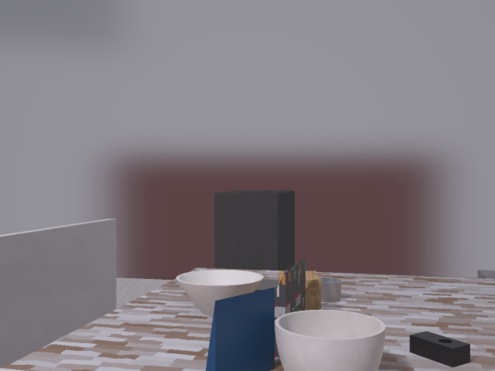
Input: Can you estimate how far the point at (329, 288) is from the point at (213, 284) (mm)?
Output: 196
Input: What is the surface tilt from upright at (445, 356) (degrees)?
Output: 0
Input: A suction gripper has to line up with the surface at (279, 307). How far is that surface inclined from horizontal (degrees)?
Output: 90
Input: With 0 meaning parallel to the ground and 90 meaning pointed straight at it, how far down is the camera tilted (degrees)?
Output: 1
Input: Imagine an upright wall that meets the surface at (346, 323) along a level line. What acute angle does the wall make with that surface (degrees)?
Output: 5
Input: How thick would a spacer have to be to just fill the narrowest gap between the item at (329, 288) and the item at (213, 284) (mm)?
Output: 110
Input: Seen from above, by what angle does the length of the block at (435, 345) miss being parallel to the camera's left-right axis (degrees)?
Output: 59
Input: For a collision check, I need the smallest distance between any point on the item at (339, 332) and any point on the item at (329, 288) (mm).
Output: 294
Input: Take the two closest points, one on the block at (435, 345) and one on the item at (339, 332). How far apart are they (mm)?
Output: 90
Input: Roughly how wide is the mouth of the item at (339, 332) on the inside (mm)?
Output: 104
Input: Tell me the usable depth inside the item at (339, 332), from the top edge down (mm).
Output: 58
